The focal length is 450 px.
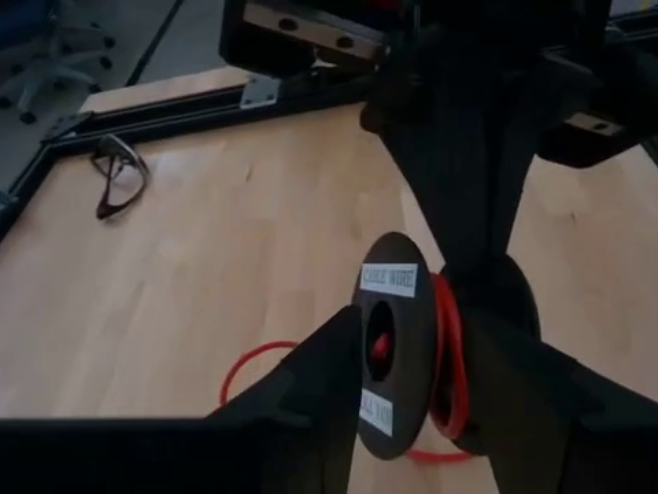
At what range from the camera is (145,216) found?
52.1 cm

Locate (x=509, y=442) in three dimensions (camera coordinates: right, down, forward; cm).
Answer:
(3.2, 3.4, 7.5)

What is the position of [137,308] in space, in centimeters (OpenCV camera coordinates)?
(-17.6, 5.7, 42.9)

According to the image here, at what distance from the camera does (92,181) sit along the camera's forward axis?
0.60 m

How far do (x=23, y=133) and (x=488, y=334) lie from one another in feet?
9.93

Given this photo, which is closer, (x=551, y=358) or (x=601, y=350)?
(x=551, y=358)

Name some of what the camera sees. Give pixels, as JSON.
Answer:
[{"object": "black spool", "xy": [391, 345]}]

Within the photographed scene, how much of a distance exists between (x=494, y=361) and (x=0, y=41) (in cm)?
311.1

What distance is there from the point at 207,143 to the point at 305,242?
0.810 ft

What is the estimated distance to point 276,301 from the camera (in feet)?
1.29

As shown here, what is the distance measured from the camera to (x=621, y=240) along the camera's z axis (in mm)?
346

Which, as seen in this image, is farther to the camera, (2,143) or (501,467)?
(2,143)

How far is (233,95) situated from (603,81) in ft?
1.77

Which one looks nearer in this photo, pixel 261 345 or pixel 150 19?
pixel 261 345

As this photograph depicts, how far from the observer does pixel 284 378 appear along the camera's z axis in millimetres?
70

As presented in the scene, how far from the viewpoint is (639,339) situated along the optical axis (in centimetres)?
29.0

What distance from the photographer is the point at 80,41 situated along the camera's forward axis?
122.71 inches

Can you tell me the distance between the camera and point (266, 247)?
44.1 cm
